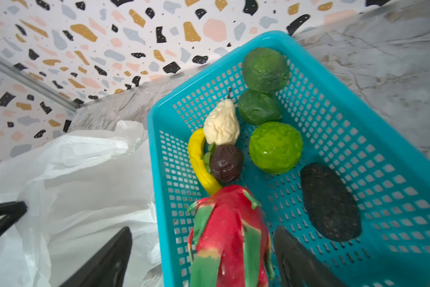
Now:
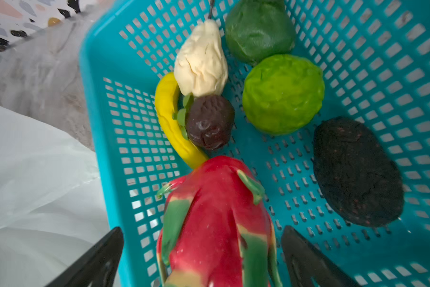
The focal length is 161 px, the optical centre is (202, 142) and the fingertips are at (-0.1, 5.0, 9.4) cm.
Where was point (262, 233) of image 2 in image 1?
[257, 227]
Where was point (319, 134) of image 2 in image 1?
[302, 174]
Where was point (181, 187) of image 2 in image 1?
[206, 200]
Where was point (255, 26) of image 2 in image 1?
[256, 105]
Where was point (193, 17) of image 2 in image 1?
[217, 97]
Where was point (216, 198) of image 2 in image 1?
[229, 206]
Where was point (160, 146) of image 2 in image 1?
[190, 179]
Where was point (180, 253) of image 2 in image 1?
[205, 238]
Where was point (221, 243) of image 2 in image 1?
[231, 232]
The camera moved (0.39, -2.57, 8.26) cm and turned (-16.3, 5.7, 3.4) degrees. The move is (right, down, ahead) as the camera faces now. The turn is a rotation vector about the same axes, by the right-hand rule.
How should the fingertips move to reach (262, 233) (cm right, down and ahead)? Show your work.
Match in image 1: (257, 227)
Lens distortion: small
Corrected for the turn = (257, 227) rotated by (16.3, -5.7, -3.4) degrees = (238, 171)
Parallax in y = 171 - 233 = -62 px
Pixels from centre = 171 - 142 = 29 px
Depth = (focal length * move down - pixels from centre * move ahead) / parallax = (161 * (-2.57) - 29 * 8.26) / (-62) = (-413.77 - 239.54) / (-62) = -653.31 / (-62) = 10.5 cm
Right of the camera ~ 3.9 cm
Down from the camera ~ 5.5 cm
From the fingertips = (right, down, depth) - fingertips = (3.9, 5.5, 10.5) - (-0.1, 5.0, 9.4) = (4.0, 0.5, 1.1) cm
Would the fingertips close on that exact spot? maybe
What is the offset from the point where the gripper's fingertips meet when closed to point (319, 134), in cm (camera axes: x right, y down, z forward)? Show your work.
Match in image 1: (302, 174)
Lens distortion: small
Corrected for the turn = (302, 174) rotated by (16.3, -5.7, -3.4) degrees = (280, 122)
Parallax in x = 280 - 319 = -39 px
Pixels from centre = 280 - 202 = 78 px
Depth = (focal length * move right - pixels from centre * move ahead) / parallax = (161 * 0.39 - 78 * 8.26) / (-39) = (62.79 - 644.28) / (-39) = -581.49 / (-39) = 14.9 cm
Right of the camera = (x - centre x) * depth / focal length = (319 - 202) * 14.9 / 161 = 10.8 cm
Down from the camera = (y - centre y) * depth / focal length = (134 - 142) * 14.9 / 161 = -0.7 cm
From the fingertips = (right, down, depth) - fingertips = (10.8, -0.7, 14.9) - (-0.1, 5.0, 9.4) = (10.9, -5.7, 5.5) cm
Would the fingertips close on that exact spot? no
